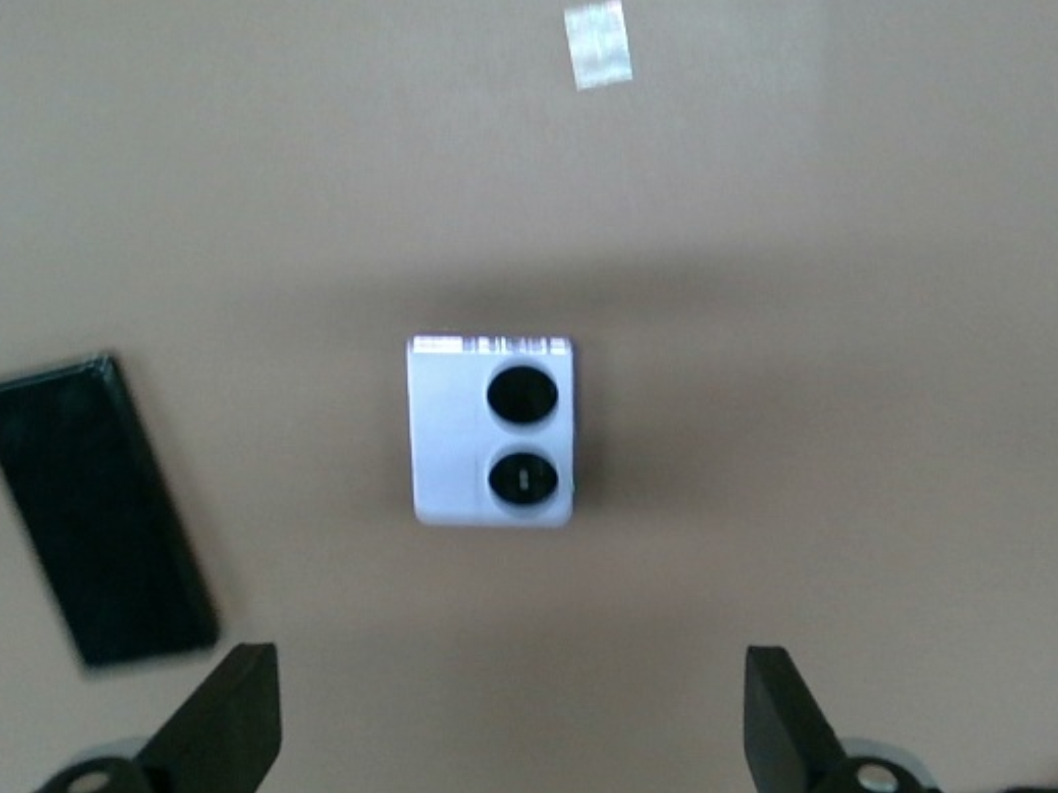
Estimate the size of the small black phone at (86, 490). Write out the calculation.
True span ≈ 15.2 cm
Edge pixels: (40, 371), (151, 655)
Apparent span = √((151 − 40)² + (655 − 371)²) = 305 px
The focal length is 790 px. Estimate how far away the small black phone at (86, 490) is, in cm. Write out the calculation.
Depth = focal length × true span / apparent span = 790 × 15.2 / 305 = 39.4 cm
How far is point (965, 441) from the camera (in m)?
0.366
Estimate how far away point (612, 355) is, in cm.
36.1
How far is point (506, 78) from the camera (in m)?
0.330
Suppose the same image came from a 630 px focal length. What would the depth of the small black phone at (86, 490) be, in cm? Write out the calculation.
Depth = focal length × true span / apparent span = 630 × 15.2 / 305 = 31.4 cm
